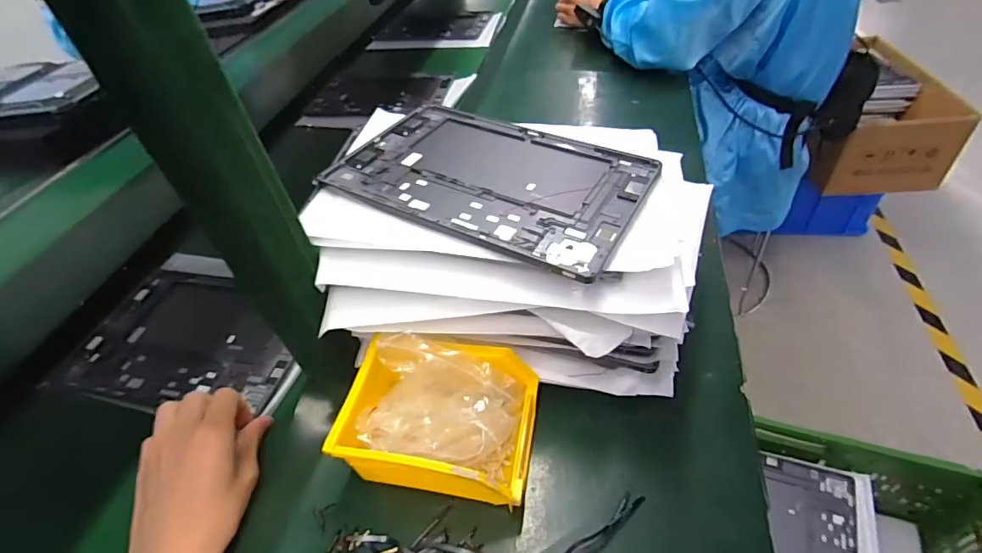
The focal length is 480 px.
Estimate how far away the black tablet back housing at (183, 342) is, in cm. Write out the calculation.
Opposite edges: (72, 350), (286, 377)
Real size ≈ 23.4 cm
Size in pixels = sqrt((286 - 72)^2 + (377 - 350)^2) = 216 px
Distance = focal length * real size / size in pixels = 480 * 23.4 / 216 = 52.0 cm
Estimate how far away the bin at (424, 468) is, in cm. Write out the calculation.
Opposite edges: (342, 405), (532, 441)
Real size ≈ 15.2 cm
Size in pixels = sqrt((532 - 342)^2 + (441 - 405)^2) = 193 px
Distance = focal length * real size / size in pixels = 480 * 15.2 / 193 = 37.8 cm
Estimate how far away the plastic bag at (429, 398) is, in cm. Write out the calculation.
Opposite edges: (358, 416), (511, 455)
Real size ≈ 12.5 cm
Size in pixels = sqrt((511 - 358)^2 + (455 - 416)^2) = 158 px
Distance = focal length * real size / size in pixels = 480 * 12.5 / 158 = 38.0 cm
